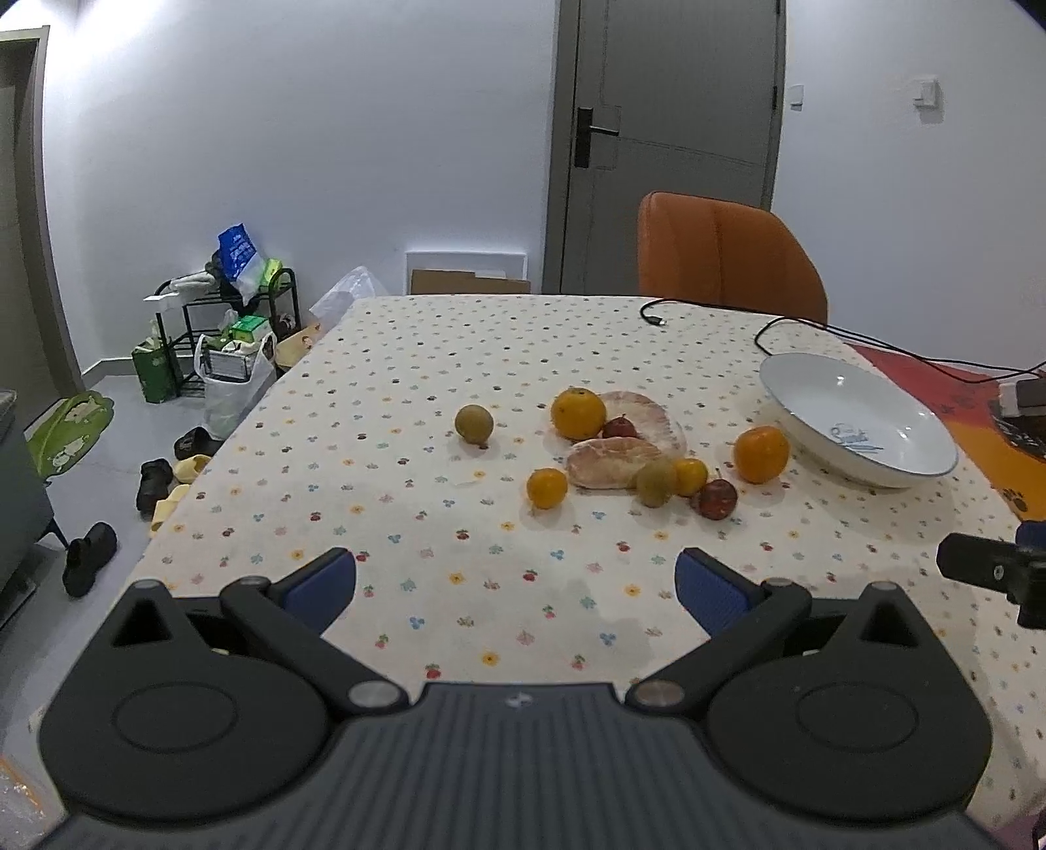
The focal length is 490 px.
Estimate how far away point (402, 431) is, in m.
0.35
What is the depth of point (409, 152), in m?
1.52
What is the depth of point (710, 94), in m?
1.38
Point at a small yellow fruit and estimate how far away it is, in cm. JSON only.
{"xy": [546, 485], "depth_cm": 27.9}
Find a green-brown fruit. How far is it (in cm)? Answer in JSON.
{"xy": [655, 482], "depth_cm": 28.3}
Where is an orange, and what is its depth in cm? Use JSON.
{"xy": [760, 450], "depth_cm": 29.9}
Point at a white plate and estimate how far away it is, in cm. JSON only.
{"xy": [848, 414], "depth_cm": 39.5}
